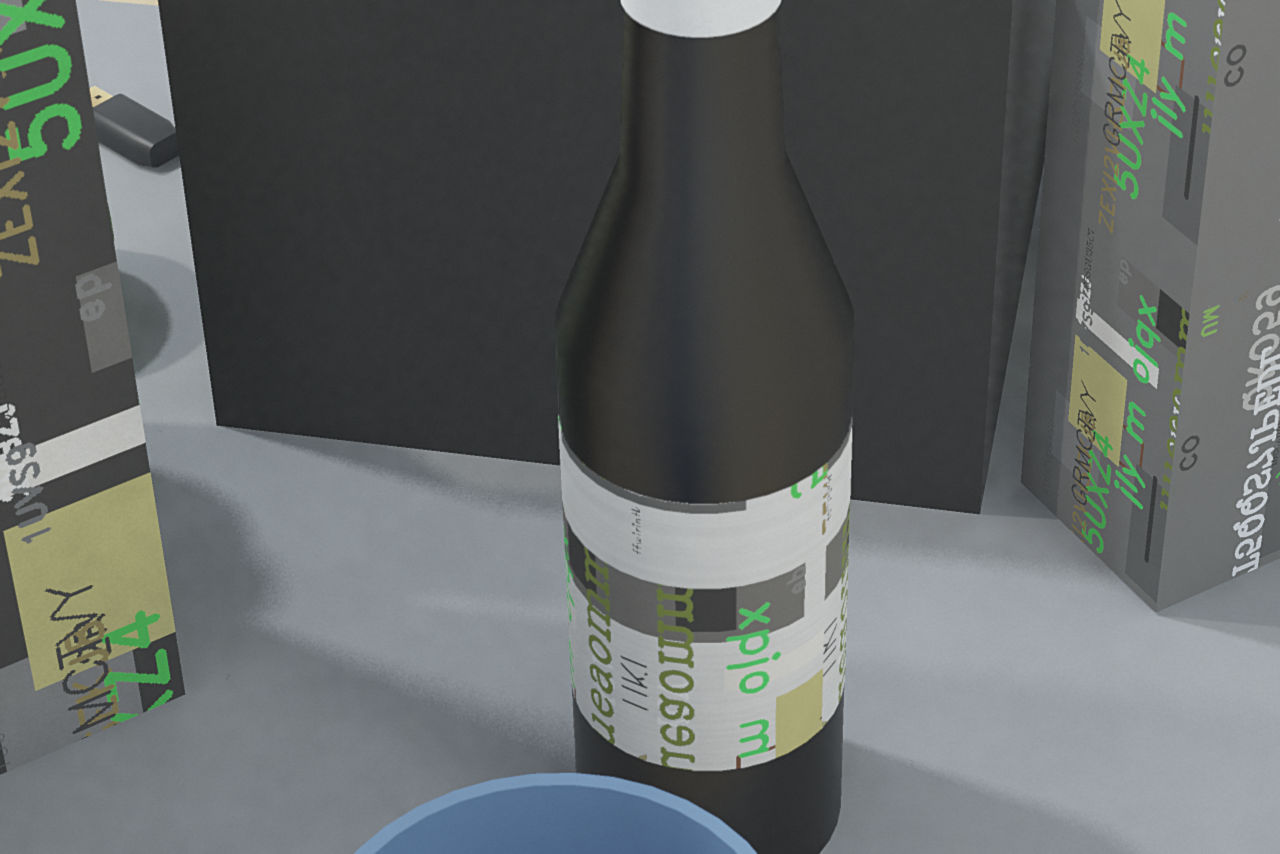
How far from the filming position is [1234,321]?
71.4cm

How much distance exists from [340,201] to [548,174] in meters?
0.054

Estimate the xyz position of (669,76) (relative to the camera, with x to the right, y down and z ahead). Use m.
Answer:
(0.005, -0.064, 0.579)

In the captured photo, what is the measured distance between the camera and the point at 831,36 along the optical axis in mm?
712

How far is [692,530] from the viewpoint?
0.627m

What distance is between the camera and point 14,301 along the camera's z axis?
2.156ft

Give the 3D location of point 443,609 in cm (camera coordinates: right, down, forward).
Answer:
(-4.8, 4.4, 77.0)

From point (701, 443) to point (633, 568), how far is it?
0.039 metres

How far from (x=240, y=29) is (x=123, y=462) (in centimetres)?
11.3

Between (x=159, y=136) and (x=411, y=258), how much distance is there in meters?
0.164

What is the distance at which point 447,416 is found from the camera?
80.8 centimetres

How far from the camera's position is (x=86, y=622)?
71.8 centimetres

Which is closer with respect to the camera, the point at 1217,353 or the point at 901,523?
the point at 1217,353

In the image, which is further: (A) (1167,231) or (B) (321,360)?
(B) (321,360)

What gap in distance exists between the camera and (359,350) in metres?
0.799

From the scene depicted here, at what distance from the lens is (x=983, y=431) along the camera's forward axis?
775mm

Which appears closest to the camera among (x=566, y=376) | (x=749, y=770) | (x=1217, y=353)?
(x=566, y=376)
